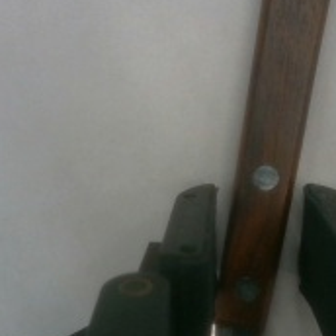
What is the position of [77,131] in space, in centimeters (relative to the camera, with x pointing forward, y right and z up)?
(11.7, -2.4, 0.9)

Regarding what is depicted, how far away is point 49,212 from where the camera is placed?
11.8 cm

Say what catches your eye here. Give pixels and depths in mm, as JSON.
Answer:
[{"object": "handle", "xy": [278, 131], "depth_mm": 83}]

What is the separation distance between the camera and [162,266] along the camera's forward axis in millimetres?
70

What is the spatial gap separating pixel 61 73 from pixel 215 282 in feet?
0.23

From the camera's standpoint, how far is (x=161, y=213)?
0.11 meters

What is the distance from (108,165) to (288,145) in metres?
0.05

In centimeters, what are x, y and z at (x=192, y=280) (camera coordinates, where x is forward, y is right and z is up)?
(6.9, 0.4, -1.8)

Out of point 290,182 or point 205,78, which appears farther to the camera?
point 205,78

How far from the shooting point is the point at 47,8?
0.12 meters

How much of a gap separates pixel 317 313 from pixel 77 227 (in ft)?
0.22

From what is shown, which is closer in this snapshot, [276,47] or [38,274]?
[276,47]

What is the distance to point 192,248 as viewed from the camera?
72 mm

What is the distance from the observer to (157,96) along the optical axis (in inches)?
4.49

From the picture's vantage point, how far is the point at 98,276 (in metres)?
0.12

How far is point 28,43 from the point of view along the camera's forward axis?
0.394ft
